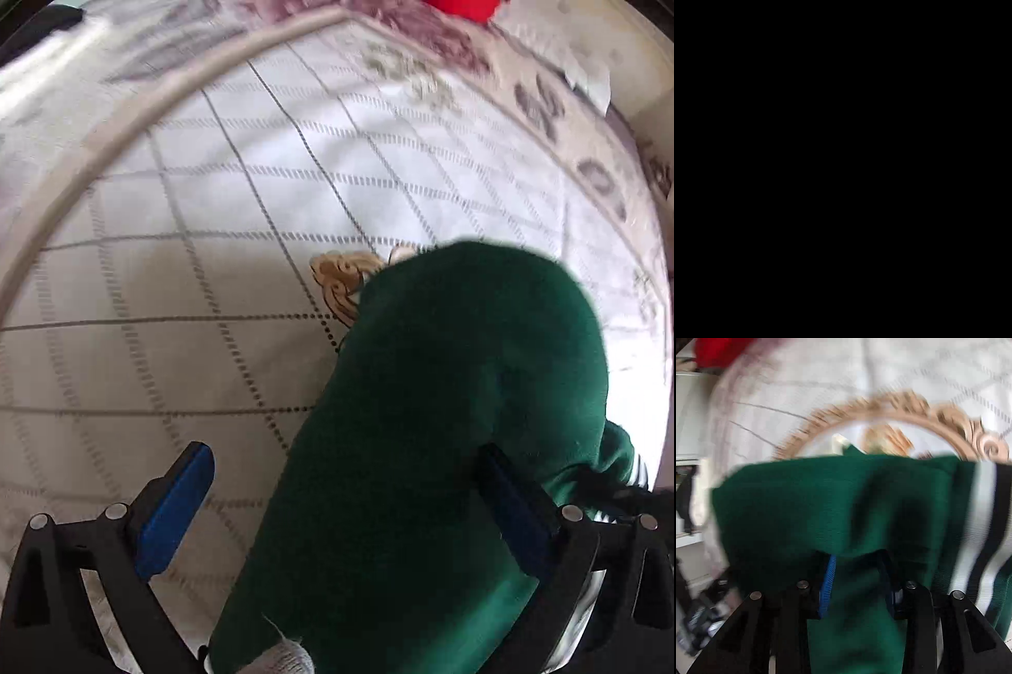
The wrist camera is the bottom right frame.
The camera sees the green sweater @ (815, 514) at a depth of 0.110 m.
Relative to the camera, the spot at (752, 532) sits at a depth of 0.123 m.
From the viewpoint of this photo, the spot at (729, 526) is 0.127 m away.
